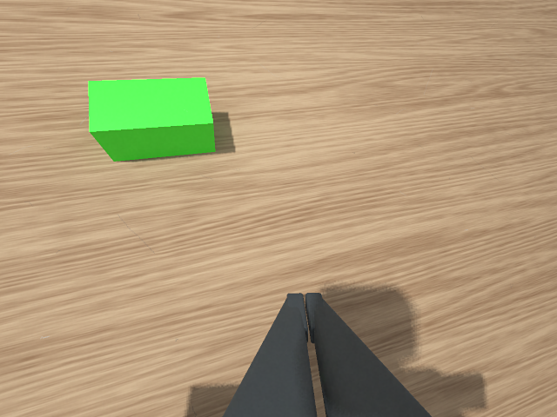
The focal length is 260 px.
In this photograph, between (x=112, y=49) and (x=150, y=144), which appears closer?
(x=150, y=144)

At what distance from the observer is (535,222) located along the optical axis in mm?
188

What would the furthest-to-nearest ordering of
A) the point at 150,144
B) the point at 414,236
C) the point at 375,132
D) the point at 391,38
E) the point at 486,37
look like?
the point at 486,37
the point at 391,38
the point at 375,132
the point at 414,236
the point at 150,144

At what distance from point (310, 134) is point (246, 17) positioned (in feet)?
0.352

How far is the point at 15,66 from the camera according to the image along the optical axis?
6.01 inches

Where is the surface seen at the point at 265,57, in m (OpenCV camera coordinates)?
(-0.009, -0.109, 0.190)

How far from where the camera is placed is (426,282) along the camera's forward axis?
15.7 centimetres

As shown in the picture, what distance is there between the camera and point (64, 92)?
0.153 meters

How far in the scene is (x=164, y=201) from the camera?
14.4 centimetres

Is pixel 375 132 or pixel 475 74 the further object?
pixel 475 74

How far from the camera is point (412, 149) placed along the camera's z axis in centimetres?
18.8

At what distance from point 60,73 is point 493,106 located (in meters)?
0.314

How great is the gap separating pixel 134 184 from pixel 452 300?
19.5 centimetres

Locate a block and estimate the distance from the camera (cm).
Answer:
[150,117], 12.7 cm

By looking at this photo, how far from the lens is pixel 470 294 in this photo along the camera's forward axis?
161 millimetres

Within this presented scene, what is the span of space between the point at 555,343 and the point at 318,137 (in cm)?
19.3

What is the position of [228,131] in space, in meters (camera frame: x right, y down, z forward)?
(-0.031, -0.048, 0.165)

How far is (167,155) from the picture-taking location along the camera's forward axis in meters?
0.151
